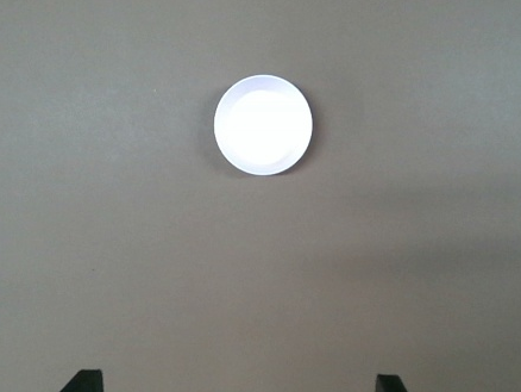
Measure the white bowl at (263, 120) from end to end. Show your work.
Real size ~ 12.3 cm
Endpoints: (263, 75), (263, 174)
Size in the image = 174 - 75 = 99 px
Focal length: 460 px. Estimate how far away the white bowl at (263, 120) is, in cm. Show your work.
Depth = focal length * real size / size in the image = 460 * 12.3 / 99 = 57.2 cm
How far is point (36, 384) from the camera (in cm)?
65.7
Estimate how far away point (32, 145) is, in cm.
60.3
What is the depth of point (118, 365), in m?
0.651
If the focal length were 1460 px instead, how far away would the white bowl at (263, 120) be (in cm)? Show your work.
Depth = focal length * real size / size in the image = 1460 * 12.3 / 99 = 181.4 cm
